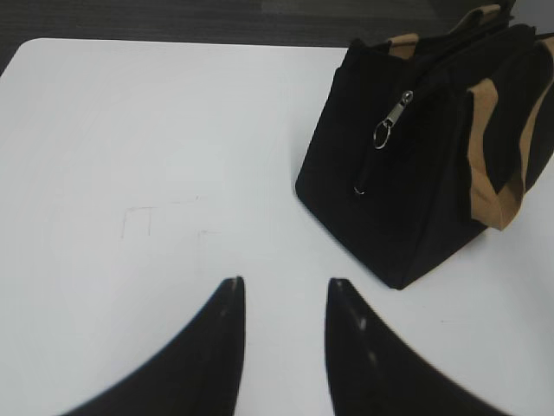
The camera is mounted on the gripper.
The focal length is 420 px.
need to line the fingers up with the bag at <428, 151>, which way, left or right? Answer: Going by the photo, right.
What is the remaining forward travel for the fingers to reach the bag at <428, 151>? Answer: 0.20 m in the pointing direction.
